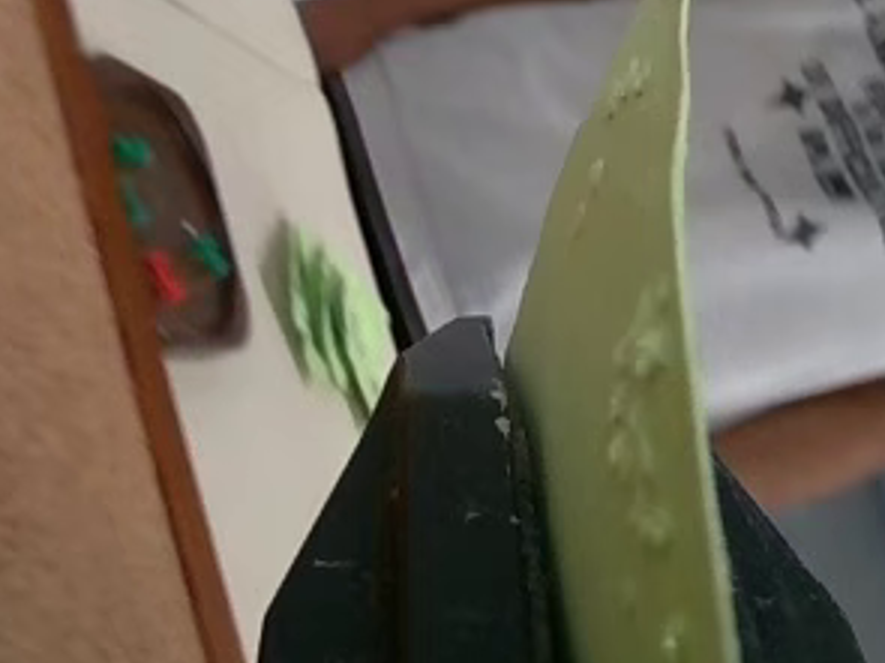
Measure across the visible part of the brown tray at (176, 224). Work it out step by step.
Physical span ≈ 8.7 cm
Opposite edges: (136, 69), (208, 348)
Span in pixels = √((208 − 136)² + (348 − 69)²) = 288 px
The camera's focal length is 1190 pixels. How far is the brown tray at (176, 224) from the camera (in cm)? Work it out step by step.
Depth = focal length × physical span / span in pixels = 1190 × 8.7 / 288 = 35.9 cm
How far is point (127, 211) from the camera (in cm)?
31.6
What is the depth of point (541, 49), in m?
0.83
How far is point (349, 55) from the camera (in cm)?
87.9
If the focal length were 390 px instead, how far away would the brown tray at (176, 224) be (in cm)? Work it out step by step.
Depth = focal length × physical span / span in pixels = 390 × 8.7 / 288 = 11.8 cm
